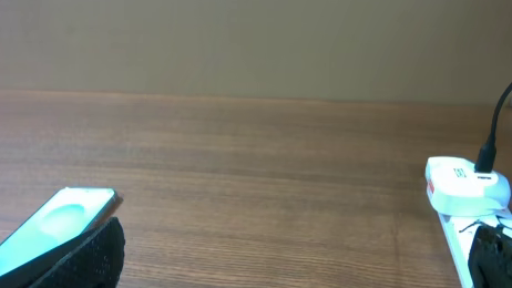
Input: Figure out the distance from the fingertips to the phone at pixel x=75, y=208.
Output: 0.364 meters
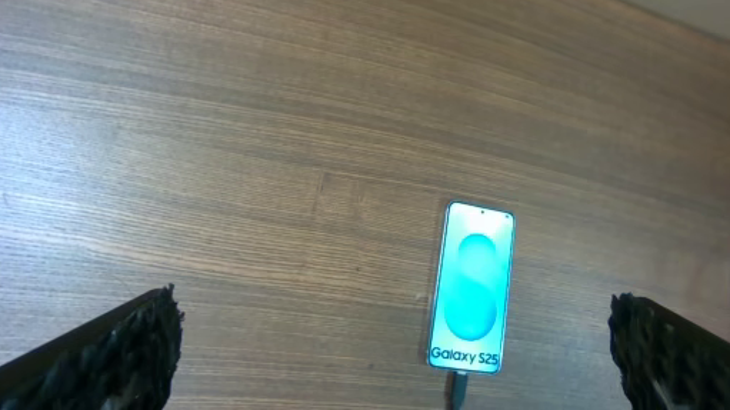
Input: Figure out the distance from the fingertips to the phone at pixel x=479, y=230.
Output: 0.347 meters
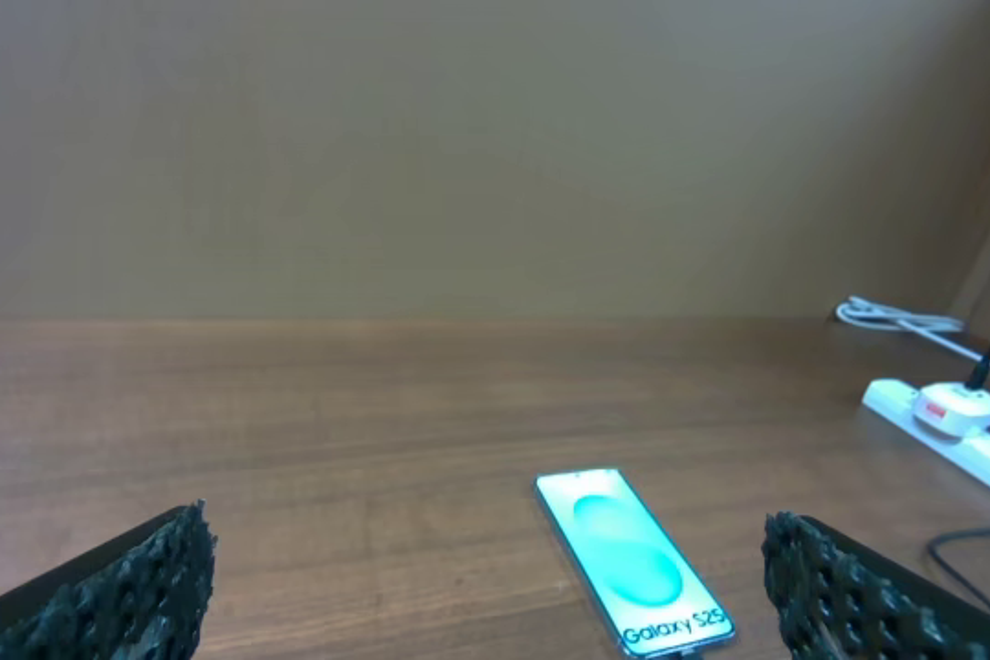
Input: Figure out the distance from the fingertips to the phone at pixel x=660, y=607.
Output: 0.285 meters
